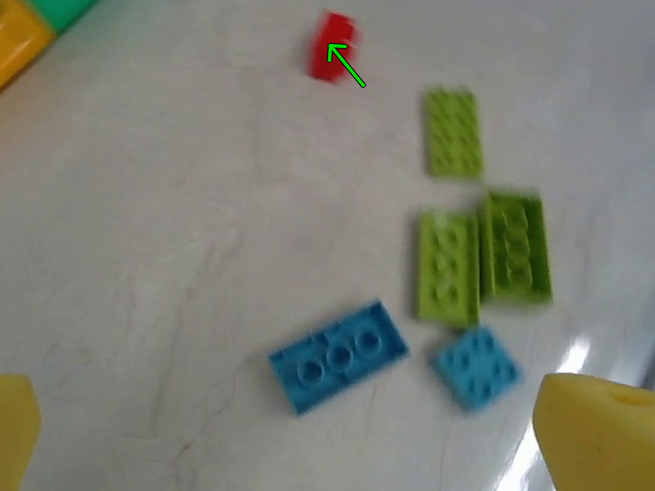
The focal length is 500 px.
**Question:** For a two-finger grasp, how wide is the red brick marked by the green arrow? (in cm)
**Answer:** 2.7

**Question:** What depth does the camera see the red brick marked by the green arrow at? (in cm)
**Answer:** 31.3

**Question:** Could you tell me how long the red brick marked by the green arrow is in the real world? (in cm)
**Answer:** 4.3

